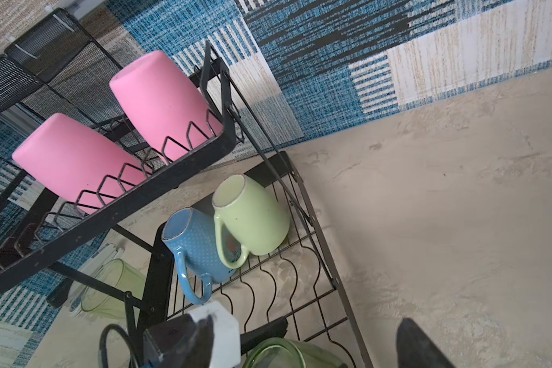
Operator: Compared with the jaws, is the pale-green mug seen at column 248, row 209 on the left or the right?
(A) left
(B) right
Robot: (A) left
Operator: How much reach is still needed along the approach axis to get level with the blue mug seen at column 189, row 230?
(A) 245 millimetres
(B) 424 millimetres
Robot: (A) 245 millimetres
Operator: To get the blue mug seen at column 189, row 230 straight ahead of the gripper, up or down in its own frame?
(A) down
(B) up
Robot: (A) down
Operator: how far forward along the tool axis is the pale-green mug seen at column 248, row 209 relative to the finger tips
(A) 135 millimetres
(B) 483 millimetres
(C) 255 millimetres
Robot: (C) 255 millimetres
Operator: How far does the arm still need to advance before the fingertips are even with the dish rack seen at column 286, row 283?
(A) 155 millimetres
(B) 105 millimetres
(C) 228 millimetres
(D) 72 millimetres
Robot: (C) 228 millimetres
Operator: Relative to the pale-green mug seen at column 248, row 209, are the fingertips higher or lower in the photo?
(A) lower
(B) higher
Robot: (A) lower
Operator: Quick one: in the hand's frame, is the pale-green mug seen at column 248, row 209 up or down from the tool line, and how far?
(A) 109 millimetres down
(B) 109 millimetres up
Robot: (A) 109 millimetres down
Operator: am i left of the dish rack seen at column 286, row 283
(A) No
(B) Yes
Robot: (A) No
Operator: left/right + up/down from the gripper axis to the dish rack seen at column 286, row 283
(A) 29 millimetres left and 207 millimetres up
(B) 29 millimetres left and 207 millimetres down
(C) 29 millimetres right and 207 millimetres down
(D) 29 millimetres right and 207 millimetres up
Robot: (B) 29 millimetres left and 207 millimetres down
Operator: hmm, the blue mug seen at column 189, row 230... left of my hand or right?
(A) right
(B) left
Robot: (B) left
